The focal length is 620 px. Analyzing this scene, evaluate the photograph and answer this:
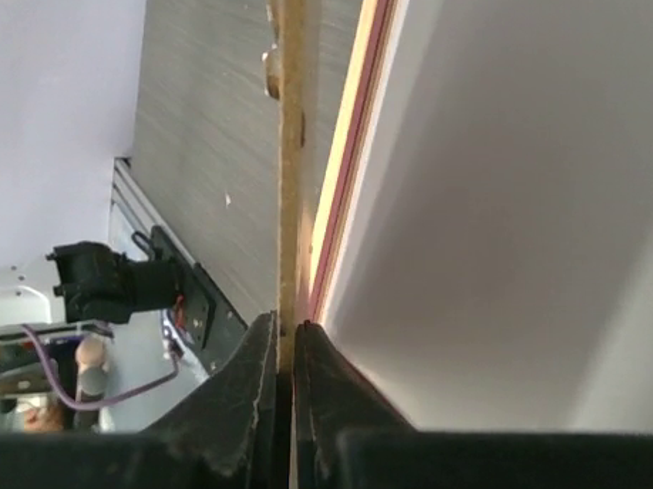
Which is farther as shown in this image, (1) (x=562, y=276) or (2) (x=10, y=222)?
(2) (x=10, y=222)

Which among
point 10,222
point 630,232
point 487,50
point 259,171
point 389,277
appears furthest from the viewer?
point 10,222

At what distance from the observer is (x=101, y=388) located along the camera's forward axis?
1058 millimetres

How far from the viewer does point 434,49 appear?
15.15 inches

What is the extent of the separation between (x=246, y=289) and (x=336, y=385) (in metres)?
0.523

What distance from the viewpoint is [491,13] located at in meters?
0.348

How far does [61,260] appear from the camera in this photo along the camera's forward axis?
2.188 ft

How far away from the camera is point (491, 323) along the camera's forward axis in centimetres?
35.9

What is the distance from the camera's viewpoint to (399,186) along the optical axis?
0.419m

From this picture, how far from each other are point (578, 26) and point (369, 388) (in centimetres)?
26.9

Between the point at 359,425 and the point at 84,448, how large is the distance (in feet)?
0.180

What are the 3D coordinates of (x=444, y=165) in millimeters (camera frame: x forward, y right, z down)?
(384, 72, -48)

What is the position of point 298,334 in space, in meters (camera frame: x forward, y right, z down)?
(0.124, -0.006, 0.018)

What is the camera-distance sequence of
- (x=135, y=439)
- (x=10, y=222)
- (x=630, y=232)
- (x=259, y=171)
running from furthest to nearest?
(x=10, y=222) > (x=259, y=171) > (x=630, y=232) > (x=135, y=439)

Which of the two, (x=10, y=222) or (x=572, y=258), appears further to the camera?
(x=10, y=222)

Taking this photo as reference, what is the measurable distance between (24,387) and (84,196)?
16.49 inches

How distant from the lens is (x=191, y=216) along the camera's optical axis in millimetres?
726

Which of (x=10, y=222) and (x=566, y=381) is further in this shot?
(x=10, y=222)

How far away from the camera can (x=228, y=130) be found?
62.8cm

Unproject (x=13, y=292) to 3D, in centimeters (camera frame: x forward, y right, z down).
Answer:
(62.0, -32.4, 4.9)

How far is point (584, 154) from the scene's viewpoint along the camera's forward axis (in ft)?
1.004

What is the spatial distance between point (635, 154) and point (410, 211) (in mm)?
153

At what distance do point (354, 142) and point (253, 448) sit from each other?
38.3 cm
